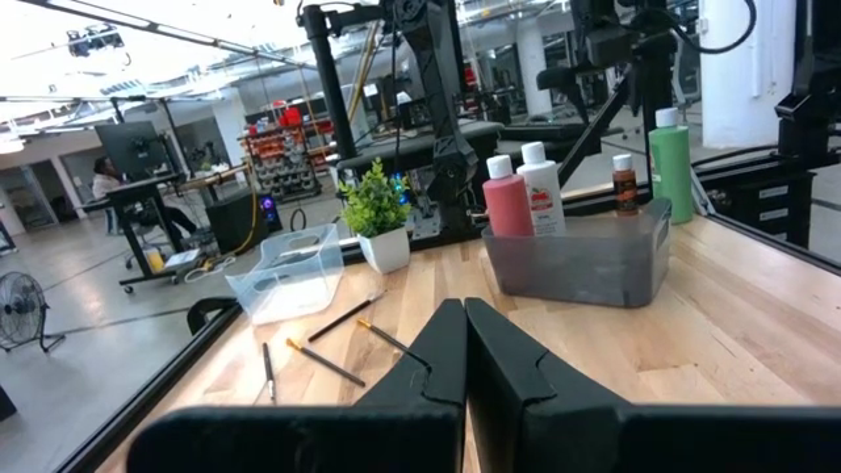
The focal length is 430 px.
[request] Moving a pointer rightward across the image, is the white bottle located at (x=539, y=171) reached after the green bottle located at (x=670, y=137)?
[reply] no
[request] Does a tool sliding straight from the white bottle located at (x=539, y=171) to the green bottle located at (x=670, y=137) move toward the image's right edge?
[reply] yes
